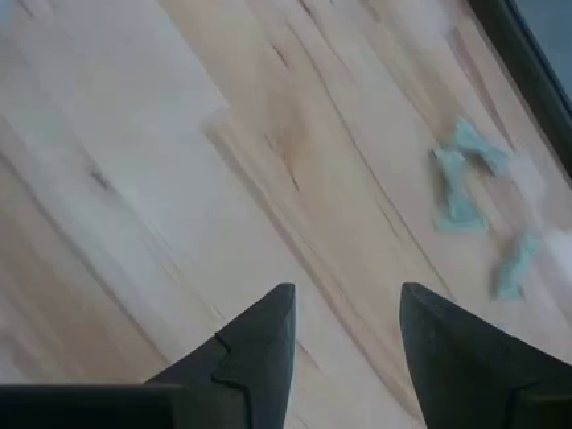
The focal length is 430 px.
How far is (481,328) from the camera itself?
7.6cm

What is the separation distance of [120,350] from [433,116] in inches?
9.10

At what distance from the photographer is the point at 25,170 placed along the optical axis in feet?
0.57

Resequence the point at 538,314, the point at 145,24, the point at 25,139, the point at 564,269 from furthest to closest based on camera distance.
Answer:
1. the point at 564,269
2. the point at 538,314
3. the point at 145,24
4. the point at 25,139

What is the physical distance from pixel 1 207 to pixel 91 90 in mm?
62

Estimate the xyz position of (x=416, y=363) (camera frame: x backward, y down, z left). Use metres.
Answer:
(-0.090, 0.032, -0.029)

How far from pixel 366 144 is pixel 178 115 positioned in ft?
0.36

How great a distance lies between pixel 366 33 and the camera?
0.887ft

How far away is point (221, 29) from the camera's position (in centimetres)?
22.6

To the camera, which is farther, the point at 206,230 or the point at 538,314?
the point at 538,314

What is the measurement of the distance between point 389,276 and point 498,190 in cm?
12.1

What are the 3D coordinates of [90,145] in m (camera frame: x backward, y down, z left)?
(-0.187, -0.029, 0.083)

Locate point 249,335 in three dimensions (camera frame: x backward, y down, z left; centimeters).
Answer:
(-7.4, 2.1, 0.6)

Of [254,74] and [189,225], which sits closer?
[189,225]

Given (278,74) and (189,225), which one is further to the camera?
(278,74)

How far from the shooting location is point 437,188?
27.0 cm

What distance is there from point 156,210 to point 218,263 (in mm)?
36

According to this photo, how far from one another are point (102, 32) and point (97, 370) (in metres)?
0.15

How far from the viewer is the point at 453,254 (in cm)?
26.4

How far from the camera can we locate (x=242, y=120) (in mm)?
220

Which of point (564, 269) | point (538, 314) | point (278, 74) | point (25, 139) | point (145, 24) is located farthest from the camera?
point (564, 269)

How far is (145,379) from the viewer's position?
0.18m

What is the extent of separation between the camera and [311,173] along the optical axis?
0.23m
